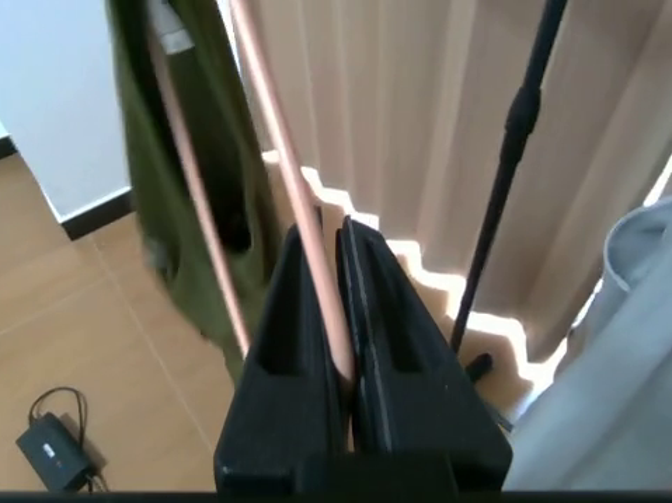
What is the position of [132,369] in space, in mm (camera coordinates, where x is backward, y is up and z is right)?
(-1197, -323, -554)

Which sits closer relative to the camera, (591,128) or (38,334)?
(591,128)

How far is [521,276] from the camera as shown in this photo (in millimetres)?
1080

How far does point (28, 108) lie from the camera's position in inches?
51.17

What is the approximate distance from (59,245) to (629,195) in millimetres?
1631

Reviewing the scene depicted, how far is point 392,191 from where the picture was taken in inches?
49.30

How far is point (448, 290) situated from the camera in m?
1.29

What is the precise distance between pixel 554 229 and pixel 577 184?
121 mm

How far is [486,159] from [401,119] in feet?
0.70

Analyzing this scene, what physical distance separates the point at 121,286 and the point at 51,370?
311 mm

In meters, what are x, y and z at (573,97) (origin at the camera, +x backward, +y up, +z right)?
(-0.749, 0.245, 0.376)

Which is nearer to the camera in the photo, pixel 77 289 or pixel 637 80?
pixel 637 80

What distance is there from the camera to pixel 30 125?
1328 mm

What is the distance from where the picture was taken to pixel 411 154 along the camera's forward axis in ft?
3.67

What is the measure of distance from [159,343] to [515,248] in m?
0.96

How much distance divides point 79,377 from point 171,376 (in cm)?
26.9

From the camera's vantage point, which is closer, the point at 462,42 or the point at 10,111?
the point at 462,42

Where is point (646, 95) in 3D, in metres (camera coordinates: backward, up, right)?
(-0.682, 0.224, 0.444)

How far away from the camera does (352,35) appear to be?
0.99 metres

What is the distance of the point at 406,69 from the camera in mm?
957

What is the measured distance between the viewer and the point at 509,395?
1094 mm
